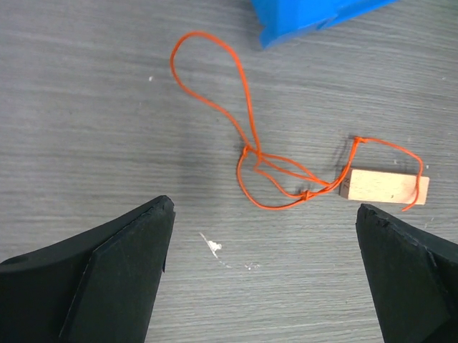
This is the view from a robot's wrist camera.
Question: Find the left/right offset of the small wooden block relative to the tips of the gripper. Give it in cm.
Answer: right by 8.3

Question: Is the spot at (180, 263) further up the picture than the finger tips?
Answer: no

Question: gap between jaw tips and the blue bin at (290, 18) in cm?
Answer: 10.5

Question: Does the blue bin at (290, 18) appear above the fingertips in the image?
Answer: yes

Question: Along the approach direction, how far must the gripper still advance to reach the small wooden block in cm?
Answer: 6.7

